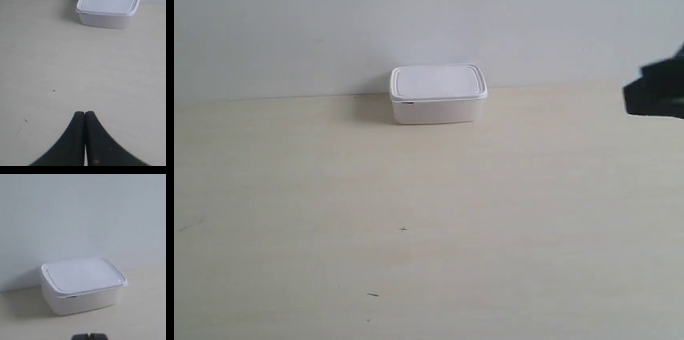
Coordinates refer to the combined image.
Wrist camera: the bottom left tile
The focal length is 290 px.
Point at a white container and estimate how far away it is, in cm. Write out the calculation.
Location: (81, 284)
Edge pixels: (42, 291), (124, 276)
Apparent size = √((124 - 42)² + (291 - 276)²) = 83 px
Physical size ≈ 19.6 cm
Distance from the camera = focal length · physical size / apparent size = 290 · 19.6 / 83 = 68.5 cm
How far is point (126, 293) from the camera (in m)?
0.749
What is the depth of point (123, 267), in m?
0.815
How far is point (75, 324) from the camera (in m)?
0.623
